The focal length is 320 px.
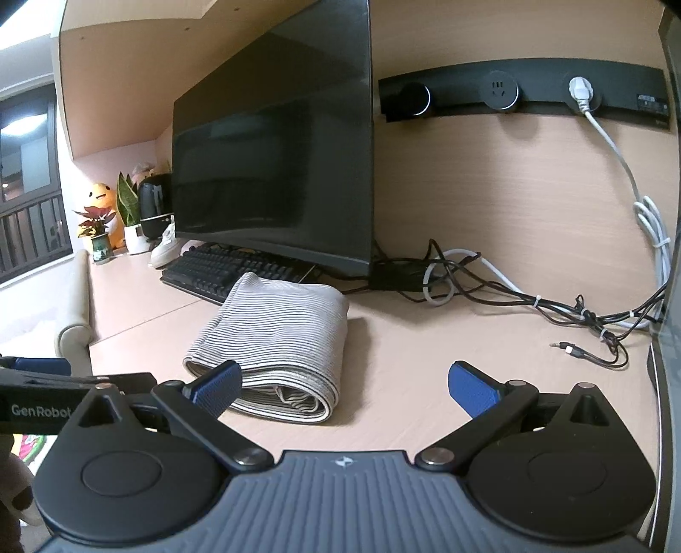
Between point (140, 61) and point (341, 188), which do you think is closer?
point (341, 188)

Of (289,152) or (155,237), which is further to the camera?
(155,237)

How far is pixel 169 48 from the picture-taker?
49.2 centimetres

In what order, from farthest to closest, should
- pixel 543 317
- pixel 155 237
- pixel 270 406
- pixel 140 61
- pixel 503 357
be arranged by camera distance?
pixel 155 237
pixel 140 61
pixel 543 317
pixel 503 357
pixel 270 406

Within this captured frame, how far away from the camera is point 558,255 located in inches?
15.09

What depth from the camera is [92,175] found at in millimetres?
1356

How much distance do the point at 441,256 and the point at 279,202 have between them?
254 millimetres

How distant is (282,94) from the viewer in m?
0.403

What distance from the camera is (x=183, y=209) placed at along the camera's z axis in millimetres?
737

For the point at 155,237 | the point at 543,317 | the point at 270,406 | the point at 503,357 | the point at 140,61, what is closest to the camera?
the point at 270,406

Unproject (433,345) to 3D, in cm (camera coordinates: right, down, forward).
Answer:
(10.8, 6.8, 38.0)

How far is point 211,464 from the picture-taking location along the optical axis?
0.052 metres

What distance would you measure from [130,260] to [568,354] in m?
1.333

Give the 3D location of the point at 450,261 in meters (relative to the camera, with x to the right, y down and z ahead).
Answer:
(0.146, -0.041, 0.424)

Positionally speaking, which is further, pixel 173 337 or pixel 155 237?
pixel 155 237

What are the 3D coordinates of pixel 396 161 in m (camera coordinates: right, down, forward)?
(0.089, -0.231, 0.524)

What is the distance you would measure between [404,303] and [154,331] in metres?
0.421

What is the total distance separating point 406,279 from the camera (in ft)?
1.708

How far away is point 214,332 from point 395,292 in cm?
31.6

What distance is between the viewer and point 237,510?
40 mm

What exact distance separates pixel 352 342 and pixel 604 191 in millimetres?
407

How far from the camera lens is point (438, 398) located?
11.42 inches

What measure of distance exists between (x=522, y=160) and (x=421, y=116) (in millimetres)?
173
